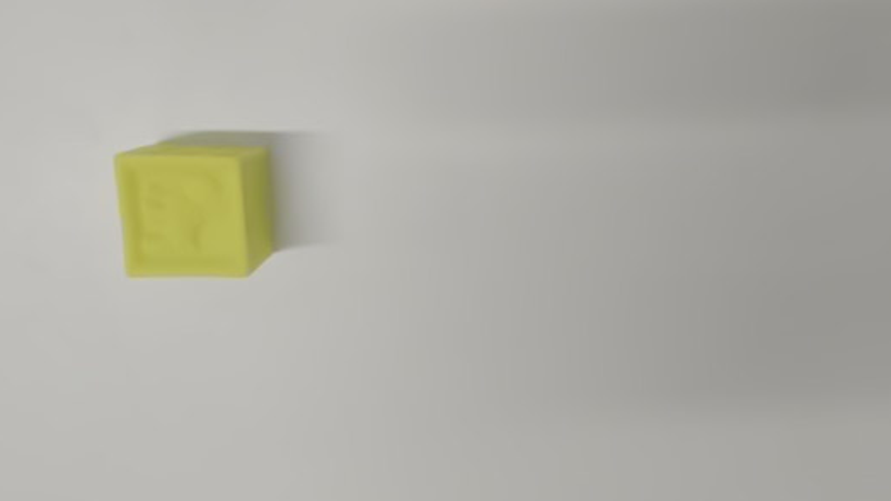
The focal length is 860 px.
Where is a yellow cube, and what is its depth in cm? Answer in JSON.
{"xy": [195, 201], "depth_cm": 38.3}
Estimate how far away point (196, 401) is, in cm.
45.9
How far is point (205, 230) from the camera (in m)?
0.387
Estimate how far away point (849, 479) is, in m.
0.480
